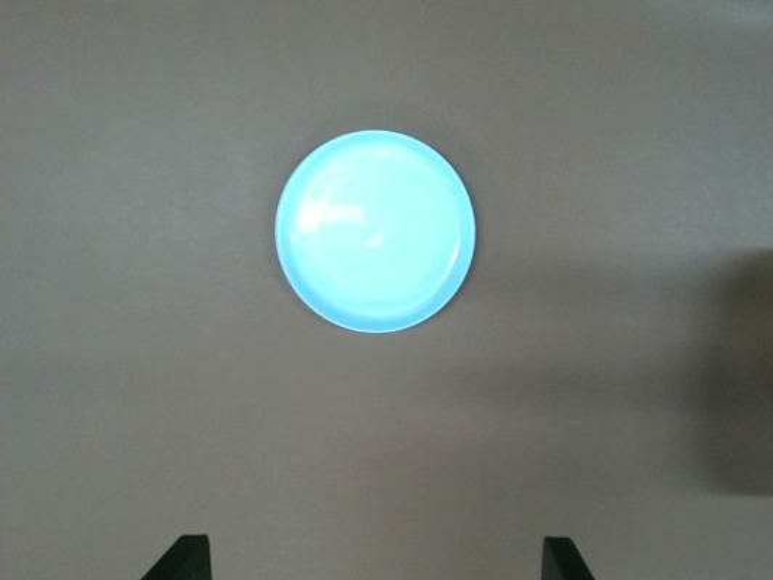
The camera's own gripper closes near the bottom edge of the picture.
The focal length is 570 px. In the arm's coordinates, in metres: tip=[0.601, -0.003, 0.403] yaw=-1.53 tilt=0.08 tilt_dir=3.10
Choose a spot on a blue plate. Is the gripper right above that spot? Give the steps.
Blue plate: pixel (375, 217)
Where the gripper would land: (403, 350)
Gap right in the picture ≈ -0.024 m
Gap up in the picture ≈ 0.130 m
Picture right, in the arm's axes = (cos(yaw), sin(yaw)) = (cos(-1.53), sin(-1.53)) = (0.041, -0.999)
Picture up, in the arm's axes = (-sin(yaw), cos(yaw)) = (0.999, 0.041)
Move = gap right * picture right + gap up * picture up = -0.024 * (0.041, -0.999) + 0.130 * (0.999, 0.041) = (0.129, 0.029) m
Target = tip + move = (0.601, -0.003) + (0.129, 0.029) = (0.730, 0.026) m
Distance to move = sqrt(0.129^2 + 0.029^2) = 0.132 m
Lined up (within 0.02 m)? 0.132 >= 0.02, so no
